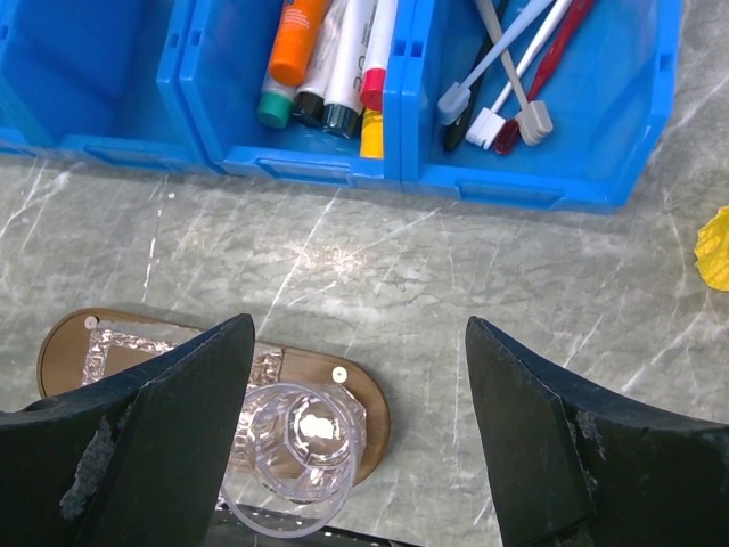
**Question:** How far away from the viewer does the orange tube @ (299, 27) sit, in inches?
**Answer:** 14.0

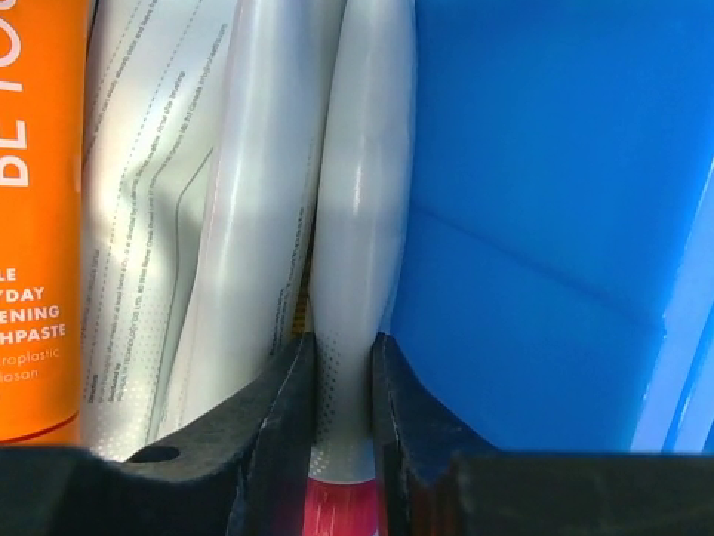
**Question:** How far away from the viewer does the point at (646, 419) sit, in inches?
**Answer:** 3.7

